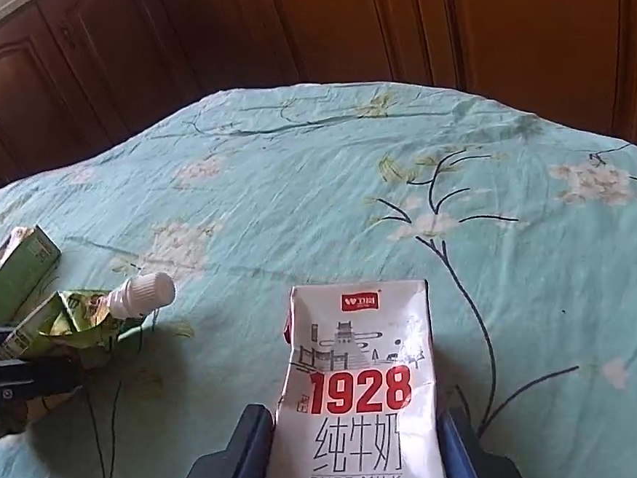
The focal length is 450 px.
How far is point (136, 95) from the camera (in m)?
1.167
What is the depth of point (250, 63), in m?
1.065
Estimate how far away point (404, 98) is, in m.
0.421
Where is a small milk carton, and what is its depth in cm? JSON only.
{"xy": [355, 467], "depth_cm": 10.1}
